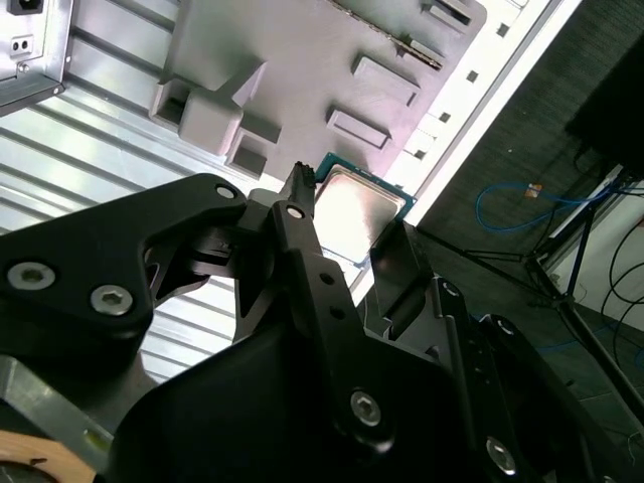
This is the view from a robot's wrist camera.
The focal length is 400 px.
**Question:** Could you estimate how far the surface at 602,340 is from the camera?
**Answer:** Looks like 1538 millimeters.

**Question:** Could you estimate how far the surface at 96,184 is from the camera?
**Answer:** Looks like 402 millimeters.

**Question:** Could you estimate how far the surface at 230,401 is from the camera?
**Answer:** Looks like 63 millimeters.

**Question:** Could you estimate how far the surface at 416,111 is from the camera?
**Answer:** Looks like 351 millimeters.

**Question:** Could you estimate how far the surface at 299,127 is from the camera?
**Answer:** Looks like 360 millimeters.

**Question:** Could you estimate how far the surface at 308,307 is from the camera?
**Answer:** Looks like 80 millimeters.

